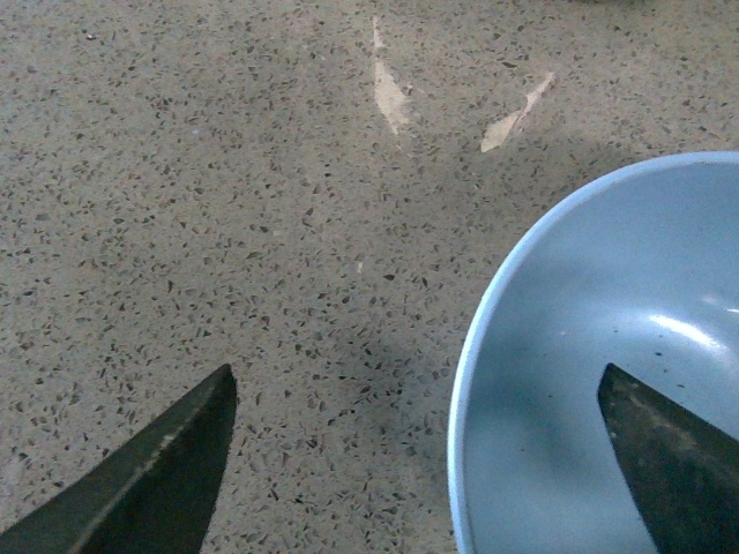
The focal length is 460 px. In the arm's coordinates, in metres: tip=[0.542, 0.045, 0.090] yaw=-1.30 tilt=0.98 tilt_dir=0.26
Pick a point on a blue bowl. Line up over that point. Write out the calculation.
Blue bowl: pixel (621, 277)
Going straight down, the gripper lands at: (392, 413)
Offset right in the picture ~ 0.067 m
Offset up in the picture ~ 0.037 m
Picture right, in the arm's axes = (cos(yaw), sin(yaw)) = (cos(-1.30), sin(-1.30)) = (0.267, -0.964)
Picture up, in the arm's axes = (-sin(yaw), cos(yaw)) = (0.964, 0.267)
Move = offset right * picture right + offset up * picture up = 0.067 * (0.267, -0.964) + 0.037 * (0.964, 0.267) = (0.054, -0.055) m
New position = tip + move = (0.542, 0.045) + (0.054, -0.055) = (0.596, -0.010) m
Distance to move = sqrt(0.054**2 + (-0.055)**2) = 0.077 m
Lined up before moving (within 0.02 m)? 0.077 >= 0.02, so no
